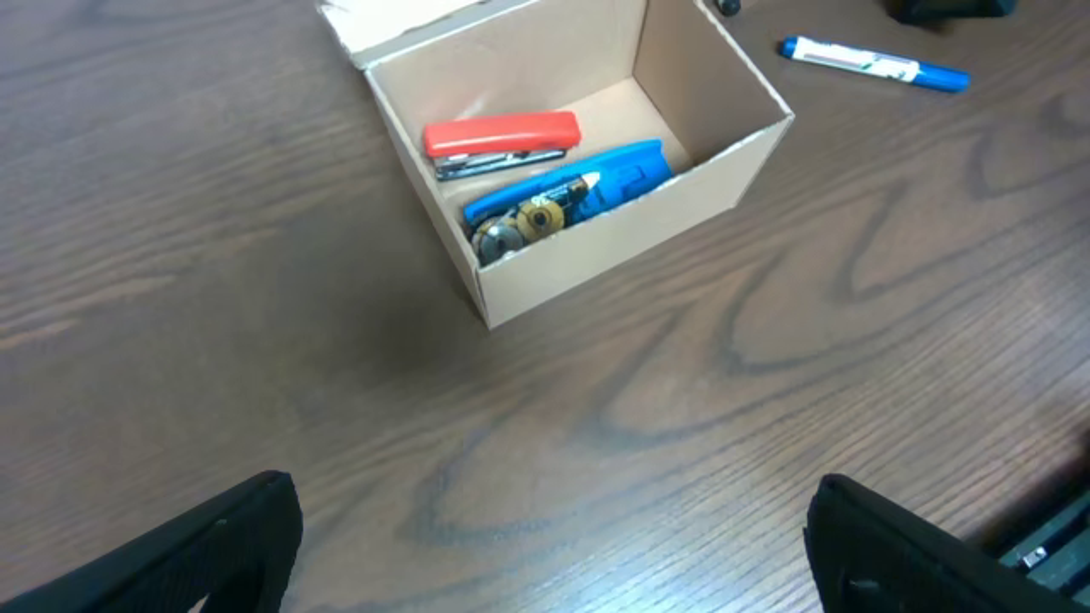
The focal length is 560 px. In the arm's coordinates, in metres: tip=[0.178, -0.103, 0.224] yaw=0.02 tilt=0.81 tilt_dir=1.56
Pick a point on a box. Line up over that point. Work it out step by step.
Box: at (733, 154)
Where the gripper would land: (533, 511)
Offset right in the image ≈ 0.103 m
Offset up in the image ≈ 0.181 m
Image right, in the arm's axes = (cos(yaw), sin(yaw)) = (cos(0.02), sin(0.02)) = (1.000, 0.020)
Image up, in the arm's axes = (-sin(yaw), cos(yaw)) = (-0.020, 1.000)
Move = offset right · image right + offset up · image up = 0.103 · (1.000, 0.020) + 0.181 · (-0.020, 1.000) = (0.099, 0.183) m
Target = tip + move = (0.178, -0.103) + (0.099, 0.183) = (0.277, 0.080) m
Length of the move = √(0.099² + 0.183²) = 0.208 m
Lined up before the move (within 0.02 m)? 0.208 ≥ 0.02, so no
